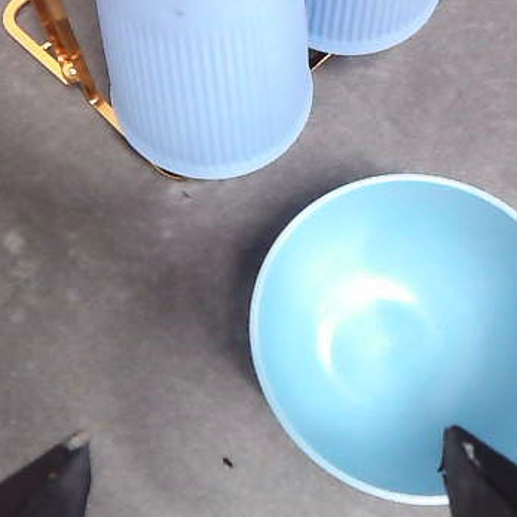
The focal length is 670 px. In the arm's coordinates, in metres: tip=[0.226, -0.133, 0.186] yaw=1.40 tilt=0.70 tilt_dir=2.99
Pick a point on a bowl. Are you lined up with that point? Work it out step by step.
Bowl: at (422, 335)
Going straight down, the gripper lands at: (280, 498)
Offset right in the image ≈ 0.064 m
Offset up in the image ≈ 0.068 m
Image right, in the arm's axes = (cos(yaw), sin(yaw)) = (cos(1.40), sin(1.40)) = (0.170, 0.985)
Image up, in the arm's axes = (-sin(yaw), cos(yaw)) = (-0.985, 0.170)
Move = offset right × image right + offset up × image up = 0.064 × (0.170, 0.985) + 0.068 × (-0.985, 0.170) = (-0.056, 0.075) m
New position = tip + move = (0.226, -0.133) + (-0.056, 0.075) = (0.170, -0.058) m
Length of the move = √((-0.056)² + 0.075²) = 0.094 m
Lined up (within 0.02 m)? 0.094 ≥ 0.02, so no
